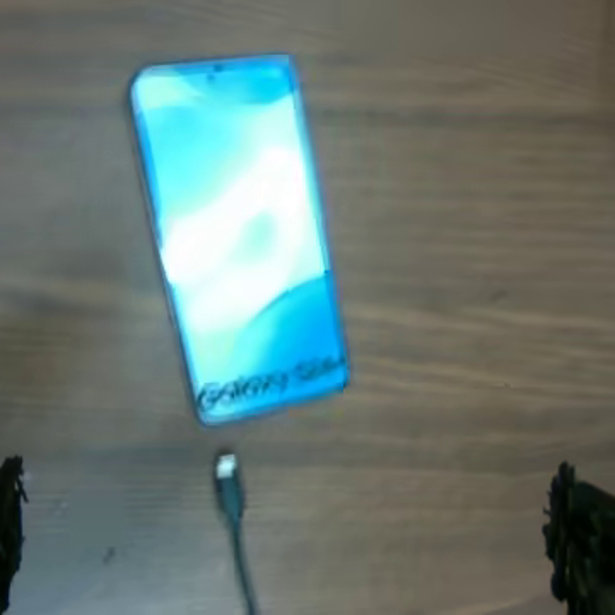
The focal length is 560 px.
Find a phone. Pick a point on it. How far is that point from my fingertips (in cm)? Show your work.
Where the fingertips would meet: at (285, 505), depth ≈ 9.5 cm
Phone: at (217, 108), depth ≈ 24.5 cm
Forward = object depth − fingertip depth = 24.5 − 9.5 = 15.0 cm
Right of the fingertips ≈ -3.1 cm
Down from the fingertips ≈ -12.3 cm
Distance = √(forward² + right² + down²) = √(15.0² + (-3.1)² + (-12.3)²) = 19.6 cm
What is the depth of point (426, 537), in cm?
29.5
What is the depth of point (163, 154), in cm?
23.9
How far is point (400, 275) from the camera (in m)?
0.28
